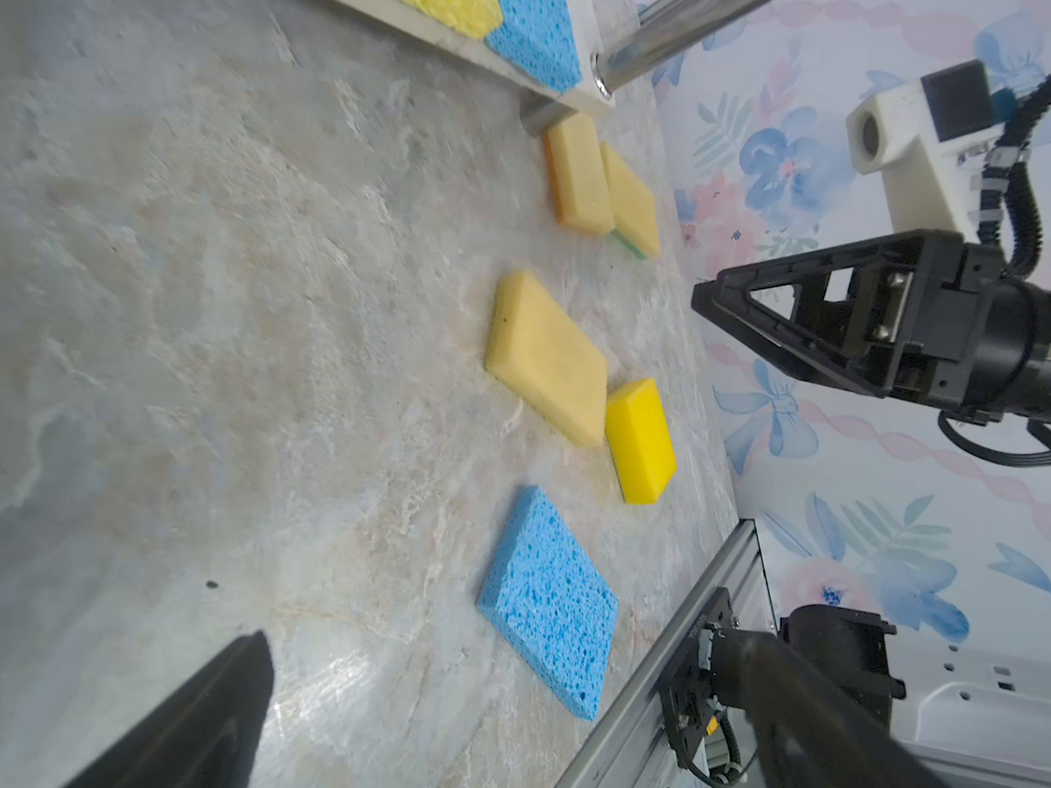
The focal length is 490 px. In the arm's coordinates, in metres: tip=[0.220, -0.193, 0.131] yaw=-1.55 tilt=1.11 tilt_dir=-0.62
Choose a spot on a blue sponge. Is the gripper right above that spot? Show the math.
Blue sponge: pixel (548, 603)
Spot straight below the gripper: (225, 622)
Error right in the image ≈ 0.175 m
Error up in the image ≈ -0.005 m (measured parallel to the ground, though from here the point appears above the landing spot)
Image right, in the arm's axes = (cos(yaw), sin(yaw)) = (cos(-1.55), sin(-1.55)) = (0.021, -1.000)
Image up, in the arm's axes = (-sin(yaw), cos(yaw)) = (1.000, 0.021)
Move = error right × image right + error up × image up = 0.175 × (0.021, -1.000) + (-0.005) × (1.000, 0.021) = (-0.001, -0.175) m
Goal = tip + move = (0.220, -0.193) + (-0.001, -0.175) = (0.219, -0.368) m
Length of the move = √((-0.001)² + (-0.175)²) = 0.175 m
Lined up (within 0.02 m)? 0.175 ≥ 0.02, so no
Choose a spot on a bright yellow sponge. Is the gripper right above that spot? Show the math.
Bright yellow sponge: pixel (636, 423)
Spot straight below the gripper: (225, 622)
Error right in the image ≈ 0.284 m
Error up in the image ≈ 0.114 m
Image right, in the arm's axes = (cos(yaw), sin(yaw)) = (cos(-1.55), sin(-1.55)) = (0.021, -1.000)
Image up, in the arm's axes = (-sin(yaw), cos(yaw)) = (1.000, 0.021)
Move = error right × image right + error up × image up = 0.284 × (0.021, -1.000) + 0.114 × (1.000, 0.021) = (0.120, -0.282) m
Goal = tip + move = (0.220, -0.193) + (0.120, -0.282) = (0.340, -0.475) m
Length of the move = √(0.120² + (-0.282)²) = 0.306 m
Lined up (within 0.02 m)? 0.306 ≥ 0.02, so no
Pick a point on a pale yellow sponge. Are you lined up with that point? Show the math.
Pale yellow sponge: pixel (548, 362)
Spot straight below the gripper: (225, 622)
Error right in the image ≈ 0.167 m
Error up in the image ≈ 0.130 m
Image right, in the arm's axes = (cos(yaw), sin(yaw)) = (cos(-1.55), sin(-1.55)) = (0.021, -1.000)
Image up, in the arm's axes = (-sin(yaw), cos(yaw)) = (1.000, 0.021)
Move = error right × image right + error up × image up = 0.167 × (0.021, -1.000) + 0.130 × (1.000, 0.021) = (0.134, -0.164) m
Goal = tip + move = (0.220, -0.193) + (0.134, -0.164) = (0.354, -0.357) m
Length of the move = √(0.134² + (-0.164)²) = 0.212 m
Lined up (within 0.02 m)? 0.212 ≥ 0.02, so no
